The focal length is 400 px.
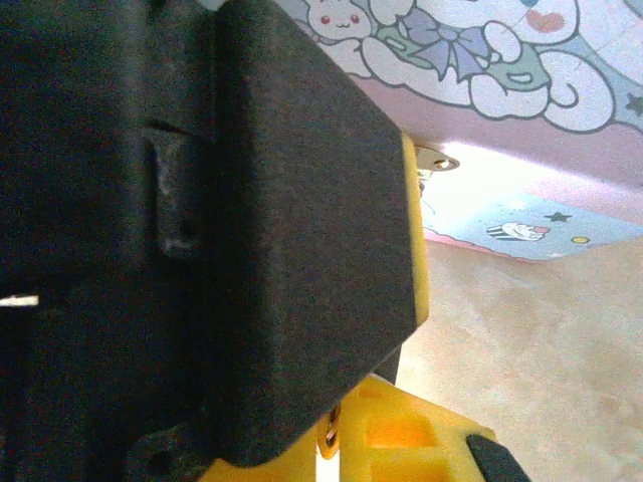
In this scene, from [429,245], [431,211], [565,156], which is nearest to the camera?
[565,156]

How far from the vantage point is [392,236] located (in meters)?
0.065

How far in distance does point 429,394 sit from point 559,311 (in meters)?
0.064

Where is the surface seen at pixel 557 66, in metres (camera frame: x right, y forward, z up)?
(0.057, 0.094, 0.043)

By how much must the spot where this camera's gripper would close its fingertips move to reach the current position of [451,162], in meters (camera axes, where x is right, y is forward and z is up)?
(0.032, 0.005, 0.056)

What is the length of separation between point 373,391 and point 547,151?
0.068 metres

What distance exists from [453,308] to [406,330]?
0.095 m

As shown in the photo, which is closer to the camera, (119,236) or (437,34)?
(119,236)

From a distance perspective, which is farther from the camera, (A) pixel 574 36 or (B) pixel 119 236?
(A) pixel 574 36

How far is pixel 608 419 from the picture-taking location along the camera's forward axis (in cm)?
15.0

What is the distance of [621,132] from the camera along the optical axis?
0.093 metres

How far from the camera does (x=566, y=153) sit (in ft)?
0.303

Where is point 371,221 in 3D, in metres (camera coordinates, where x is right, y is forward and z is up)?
(0.008, 0.062, 0.004)

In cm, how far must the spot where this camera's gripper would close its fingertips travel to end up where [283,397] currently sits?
5.1

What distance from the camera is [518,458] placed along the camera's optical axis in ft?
0.468

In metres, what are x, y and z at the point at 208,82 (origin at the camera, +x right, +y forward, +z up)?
(-0.014, 0.049, 0.020)

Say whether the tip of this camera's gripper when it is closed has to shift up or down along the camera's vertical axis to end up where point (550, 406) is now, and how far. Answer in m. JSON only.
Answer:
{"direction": "down", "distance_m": 0.026}

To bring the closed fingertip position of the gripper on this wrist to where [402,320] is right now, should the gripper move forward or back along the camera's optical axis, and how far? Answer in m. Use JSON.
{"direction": "back", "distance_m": 0.029}

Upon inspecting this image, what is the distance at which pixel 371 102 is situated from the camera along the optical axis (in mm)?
66

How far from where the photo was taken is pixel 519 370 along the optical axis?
0.492 feet

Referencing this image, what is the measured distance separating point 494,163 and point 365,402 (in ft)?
0.206

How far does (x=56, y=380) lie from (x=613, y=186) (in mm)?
113

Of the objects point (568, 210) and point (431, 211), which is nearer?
point (568, 210)

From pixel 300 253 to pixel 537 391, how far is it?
0.141 m

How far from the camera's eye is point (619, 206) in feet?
0.330

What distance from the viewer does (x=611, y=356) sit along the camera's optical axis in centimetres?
15.6

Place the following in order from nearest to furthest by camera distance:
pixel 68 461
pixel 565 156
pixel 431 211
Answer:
pixel 68 461 < pixel 565 156 < pixel 431 211
